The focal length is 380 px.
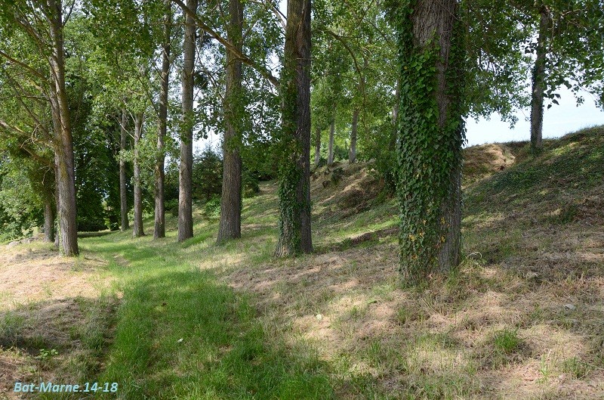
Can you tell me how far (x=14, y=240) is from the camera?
23.4 m

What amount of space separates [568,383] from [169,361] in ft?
13.1

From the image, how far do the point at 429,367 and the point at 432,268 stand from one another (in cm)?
194

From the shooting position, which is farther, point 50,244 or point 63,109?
point 50,244

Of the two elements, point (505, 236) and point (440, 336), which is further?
point (505, 236)

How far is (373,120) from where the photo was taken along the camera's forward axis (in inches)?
476

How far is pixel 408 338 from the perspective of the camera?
4.25 metres

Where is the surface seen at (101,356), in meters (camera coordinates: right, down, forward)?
(-2.49, 1.94, 4.71)

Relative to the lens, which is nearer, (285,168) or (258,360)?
(258,360)

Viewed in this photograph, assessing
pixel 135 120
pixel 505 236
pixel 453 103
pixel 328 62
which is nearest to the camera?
pixel 453 103

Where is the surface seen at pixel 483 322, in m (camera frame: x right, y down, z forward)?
(2.02, 1.36, 4.22)

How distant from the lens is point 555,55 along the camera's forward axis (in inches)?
207

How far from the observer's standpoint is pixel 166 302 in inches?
262

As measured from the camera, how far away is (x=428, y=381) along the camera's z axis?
3445 millimetres

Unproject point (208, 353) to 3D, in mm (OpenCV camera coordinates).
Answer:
(-1111, 1812, 4492)

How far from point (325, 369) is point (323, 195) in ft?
61.0

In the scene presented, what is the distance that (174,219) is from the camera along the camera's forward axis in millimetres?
28578

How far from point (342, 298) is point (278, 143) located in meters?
4.48

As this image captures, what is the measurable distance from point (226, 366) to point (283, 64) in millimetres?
7031

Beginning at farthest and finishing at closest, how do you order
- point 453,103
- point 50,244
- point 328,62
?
1. point 50,244
2. point 328,62
3. point 453,103

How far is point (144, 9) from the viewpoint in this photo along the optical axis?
7914 mm

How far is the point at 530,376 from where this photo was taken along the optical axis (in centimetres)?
329

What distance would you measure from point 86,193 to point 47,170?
1112 cm
